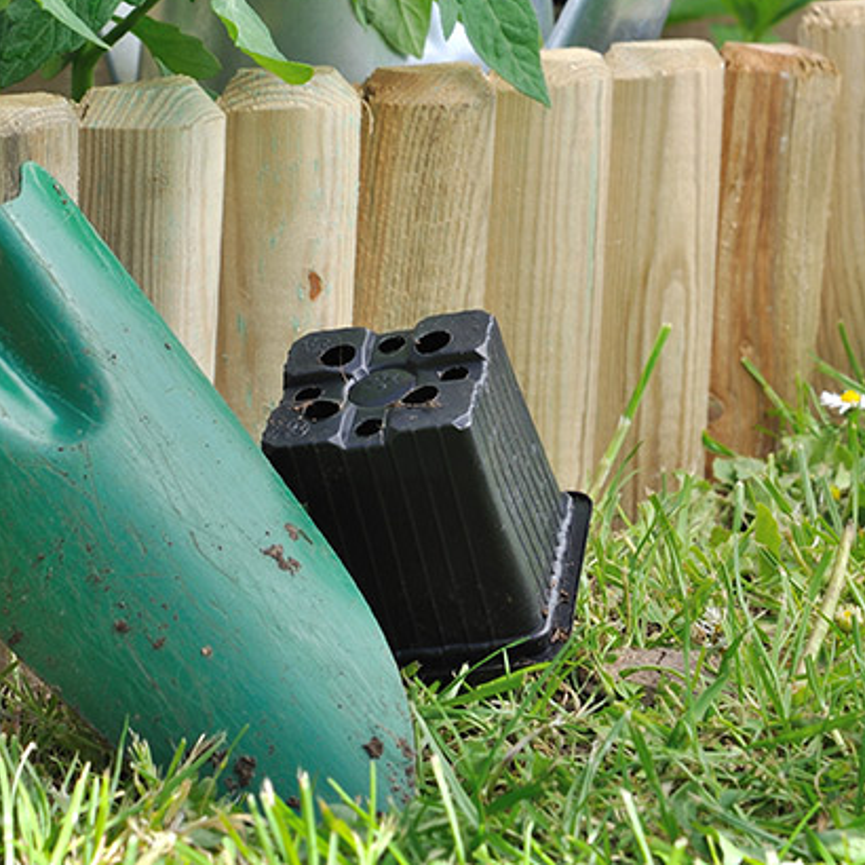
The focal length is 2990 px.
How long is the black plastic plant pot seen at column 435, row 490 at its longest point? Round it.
4 inches
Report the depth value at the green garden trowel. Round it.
29 inches
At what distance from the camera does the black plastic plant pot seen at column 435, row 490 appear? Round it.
30 inches
